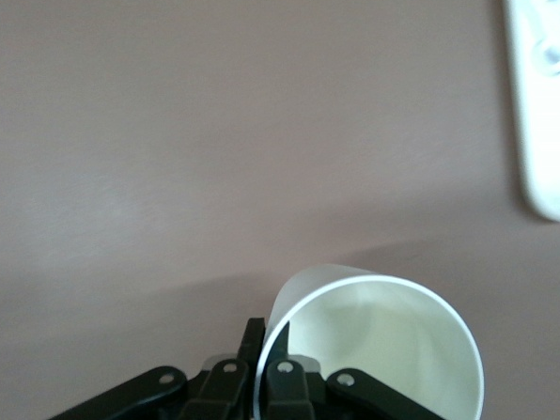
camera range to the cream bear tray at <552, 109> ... 0.28 m
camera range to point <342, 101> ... 0.28 m
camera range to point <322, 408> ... 0.11 m
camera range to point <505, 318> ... 0.28 m
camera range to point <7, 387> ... 0.27 m
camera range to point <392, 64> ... 0.28 m
